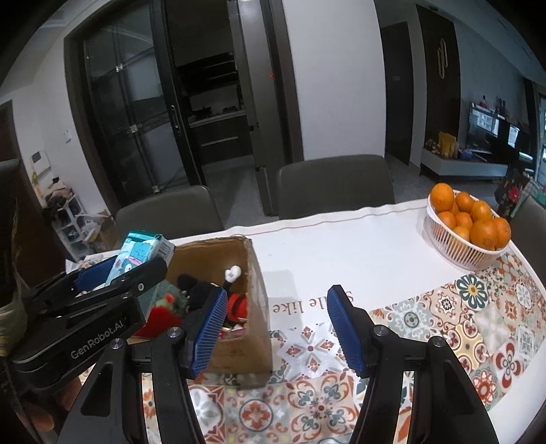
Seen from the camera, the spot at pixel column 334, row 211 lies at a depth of 58 centimetres.
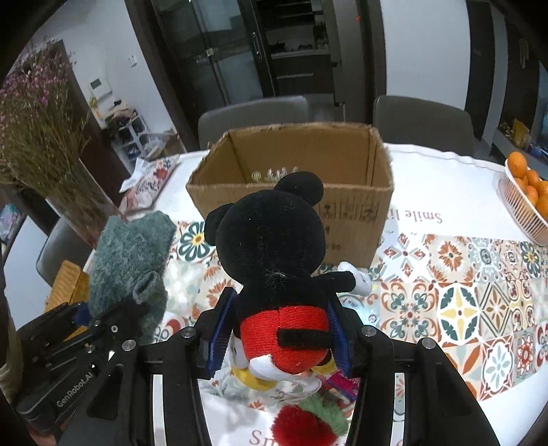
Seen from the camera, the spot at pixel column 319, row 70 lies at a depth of 226 centimetres.
